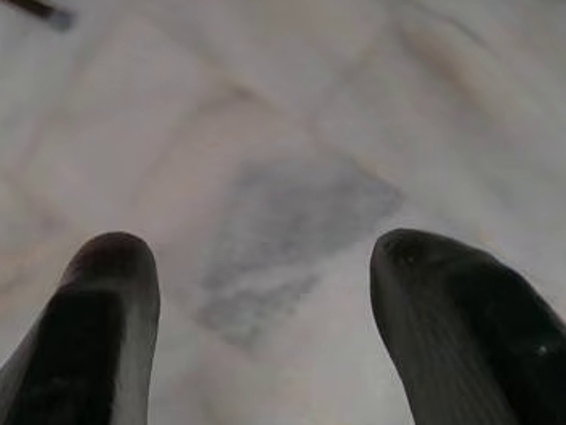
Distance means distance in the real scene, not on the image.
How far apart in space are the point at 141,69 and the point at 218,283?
0.971 ft

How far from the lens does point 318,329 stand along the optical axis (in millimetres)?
688

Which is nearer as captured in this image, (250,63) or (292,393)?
(292,393)

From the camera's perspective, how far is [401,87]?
81.1cm

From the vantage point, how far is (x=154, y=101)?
79.3 centimetres

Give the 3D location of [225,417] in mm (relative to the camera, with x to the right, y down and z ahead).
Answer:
(-60, 211, 663)

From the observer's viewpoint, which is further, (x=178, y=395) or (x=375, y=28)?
(x=375, y=28)

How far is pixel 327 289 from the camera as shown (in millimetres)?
701

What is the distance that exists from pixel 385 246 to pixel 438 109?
73.7 centimetres

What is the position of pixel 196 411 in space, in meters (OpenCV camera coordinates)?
(-0.090, 0.206, 0.664)

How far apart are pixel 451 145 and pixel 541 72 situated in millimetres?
165

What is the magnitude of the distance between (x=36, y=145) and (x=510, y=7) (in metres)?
0.624

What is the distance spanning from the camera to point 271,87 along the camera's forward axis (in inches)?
31.48

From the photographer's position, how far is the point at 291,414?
66.3 centimetres

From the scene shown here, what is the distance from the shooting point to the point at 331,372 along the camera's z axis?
675 mm

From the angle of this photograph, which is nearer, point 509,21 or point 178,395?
point 178,395

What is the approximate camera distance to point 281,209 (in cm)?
73.3

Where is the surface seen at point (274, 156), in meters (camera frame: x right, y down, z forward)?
(-0.011, -0.065, 0.762)

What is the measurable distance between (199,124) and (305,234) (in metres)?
0.192

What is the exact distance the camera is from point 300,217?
72.9cm
